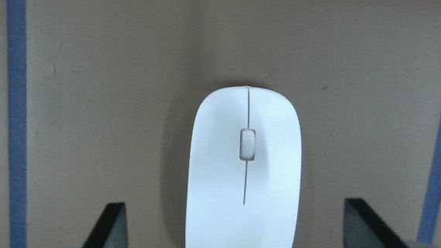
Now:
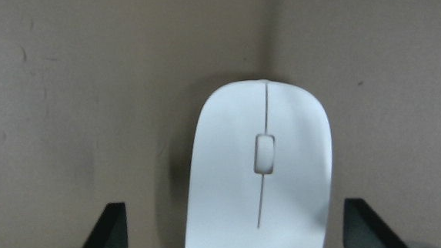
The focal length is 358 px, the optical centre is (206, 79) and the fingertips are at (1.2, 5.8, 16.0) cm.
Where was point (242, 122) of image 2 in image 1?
[229, 120]
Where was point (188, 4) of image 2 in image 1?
[185, 27]
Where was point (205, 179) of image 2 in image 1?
[200, 165]
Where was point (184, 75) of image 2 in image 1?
[183, 83]
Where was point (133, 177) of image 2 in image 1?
[142, 168]
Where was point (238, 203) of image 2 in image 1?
[227, 185]
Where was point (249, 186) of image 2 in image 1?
[236, 171]
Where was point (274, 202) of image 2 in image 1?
[256, 182]
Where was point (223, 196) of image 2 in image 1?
[215, 179]
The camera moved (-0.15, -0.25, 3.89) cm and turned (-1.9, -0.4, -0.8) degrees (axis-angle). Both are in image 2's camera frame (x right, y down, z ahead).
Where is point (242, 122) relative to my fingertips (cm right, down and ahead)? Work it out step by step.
Match in image 1: (229, 120)
Lens distortion: small
With the camera's turn undone = (229, 120) rotated by (1.9, 0.4, 0.8) degrees = (231, 108)
Disparity in y = 108 - 122 = -14 px
Pixels from centre = 108 - 79 = 29 px
Depth = (focal length * move down - pixels from centre * move ahead) / disparity = (358 * (-0.25) - 29 * 3.89) / (-14) = (-89.5 - 112.81) / (-14) = -202.31 / (-14) = 14.5 cm
Right of the camera = (x - centre x) * depth / focal length = (242 - 206) * 14.5 / 358 = 1.5 cm
Down from the camera = (y - centre y) * depth / focal length = (122 - 79) * 14.5 / 358 = 1.7 cm
From the fingertips = (right, down, depth) - fingertips = (1.5, 1.7, 14.5) - (1.2, 5.8, 16.0) = (0.3, -4.1, -1.5) cm
Is that point where the fingertips would close? no
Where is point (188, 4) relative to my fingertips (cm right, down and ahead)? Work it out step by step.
Match in image 1: (185, 27)
Lens distortion: small, but the parallax is too slight for a reliable depth
Depth ~ 15.2 cm
Right of the camera = (x - centre x) * depth / focal length = (188 - 206) * 15.2 / 358 = -0.8 cm
Down from the camera = (y - centre y) * depth / focal length = (4 - 79) * 15.2 / 358 = -3.2 cm
From the fingertips = (right, down, depth) - fingertips = (-0.8, -3.2, 15.2) - (1.2, 5.8, 16.0) = (-2.0, -9.0, -0.8) cm
Is that point where the fingertips would close? no
